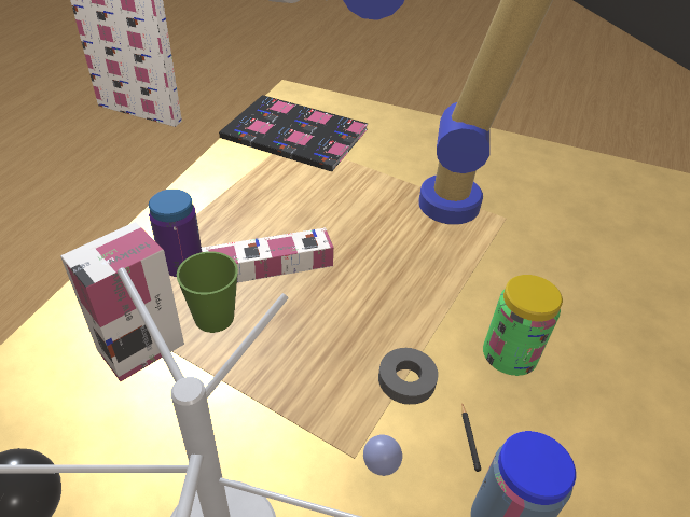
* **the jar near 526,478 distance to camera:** 52.1 cm
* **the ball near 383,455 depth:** 62.6 cm
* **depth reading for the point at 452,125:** 87.0 cm
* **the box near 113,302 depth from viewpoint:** 63.5 cm
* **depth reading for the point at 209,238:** 91.4 cm
